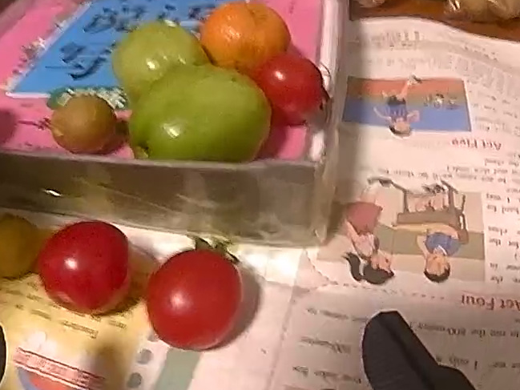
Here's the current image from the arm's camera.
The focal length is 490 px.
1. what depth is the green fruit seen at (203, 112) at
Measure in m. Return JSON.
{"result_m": 0.161}
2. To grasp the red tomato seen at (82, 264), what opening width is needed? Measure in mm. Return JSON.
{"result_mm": 30}
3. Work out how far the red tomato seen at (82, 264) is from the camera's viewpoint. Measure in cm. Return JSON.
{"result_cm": 14.9}
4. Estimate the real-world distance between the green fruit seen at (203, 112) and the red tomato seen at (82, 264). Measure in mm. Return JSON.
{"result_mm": 62}
